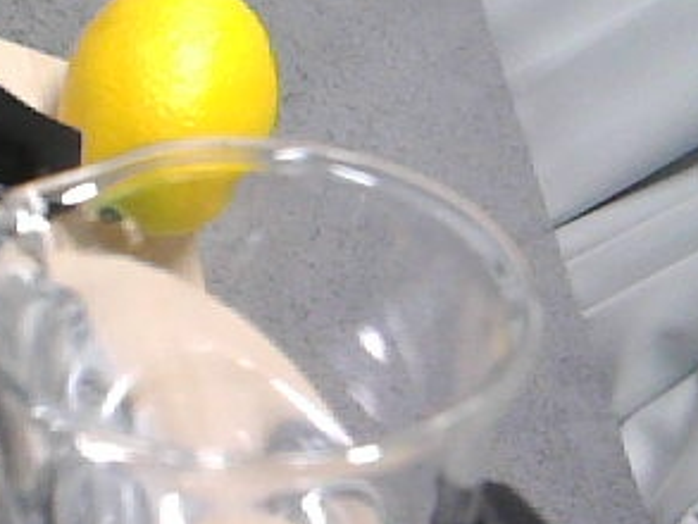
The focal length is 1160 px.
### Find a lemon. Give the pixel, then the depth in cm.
[165, 101], 32.4 cm

